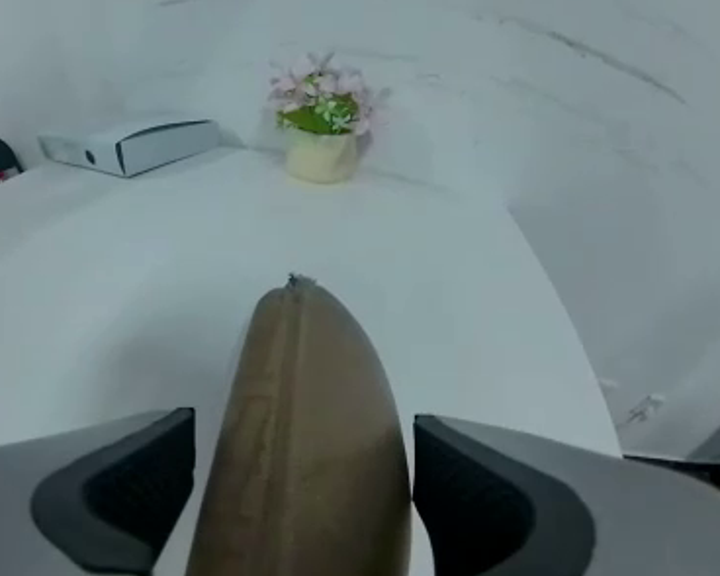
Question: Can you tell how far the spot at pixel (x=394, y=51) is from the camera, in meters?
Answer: 0.409 m

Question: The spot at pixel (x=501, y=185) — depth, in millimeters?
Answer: 504 mm

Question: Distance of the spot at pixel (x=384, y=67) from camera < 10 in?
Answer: No

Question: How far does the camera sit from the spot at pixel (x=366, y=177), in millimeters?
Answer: 507 mm

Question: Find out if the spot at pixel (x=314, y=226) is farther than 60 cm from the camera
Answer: No

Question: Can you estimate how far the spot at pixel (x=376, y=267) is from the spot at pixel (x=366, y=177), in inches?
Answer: 10.7 in

